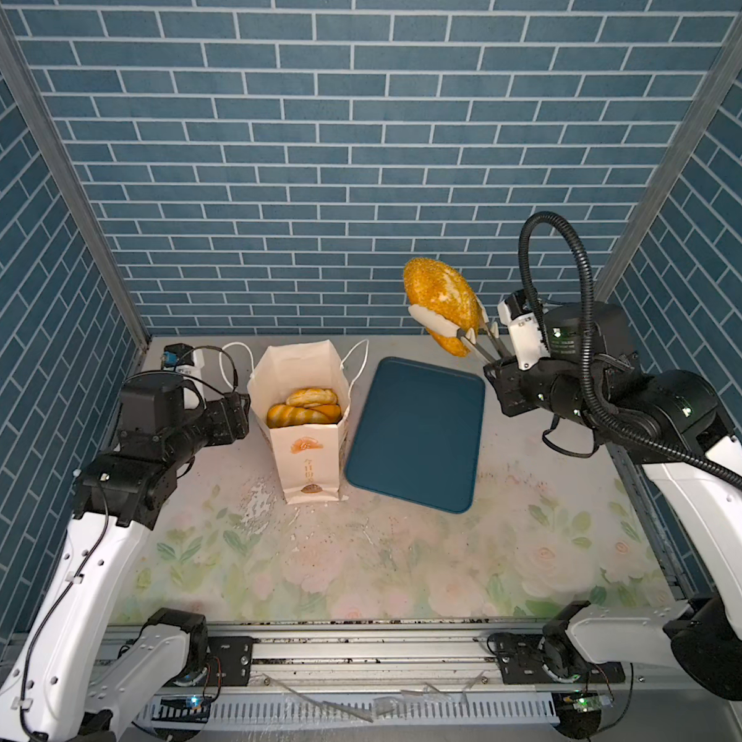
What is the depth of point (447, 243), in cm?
106.3
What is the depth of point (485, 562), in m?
0.865
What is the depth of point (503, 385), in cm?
54.8
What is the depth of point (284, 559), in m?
0.866
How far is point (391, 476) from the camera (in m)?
0.968
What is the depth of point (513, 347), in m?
0.553
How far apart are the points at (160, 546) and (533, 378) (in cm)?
75.0
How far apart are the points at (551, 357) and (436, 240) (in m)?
0.666
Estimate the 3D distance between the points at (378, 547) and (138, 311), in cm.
86.7
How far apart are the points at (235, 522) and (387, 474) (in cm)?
32.7
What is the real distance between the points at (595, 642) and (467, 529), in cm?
31.6
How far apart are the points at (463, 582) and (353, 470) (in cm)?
30.3
